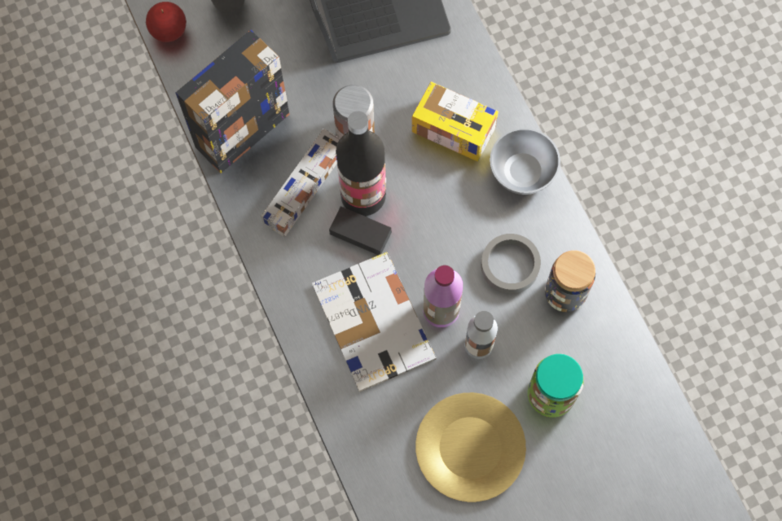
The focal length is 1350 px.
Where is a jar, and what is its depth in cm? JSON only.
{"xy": [555, 385], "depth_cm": 203.4}
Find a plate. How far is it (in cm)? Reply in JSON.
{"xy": [471, 447], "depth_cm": 212.3}
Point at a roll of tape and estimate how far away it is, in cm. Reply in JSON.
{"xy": [517, 242], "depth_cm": 221.9}
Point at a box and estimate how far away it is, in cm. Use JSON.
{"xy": [235, 101], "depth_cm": 210.9}
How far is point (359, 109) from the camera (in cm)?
218.2
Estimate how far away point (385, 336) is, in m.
2.17
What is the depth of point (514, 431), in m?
2.12
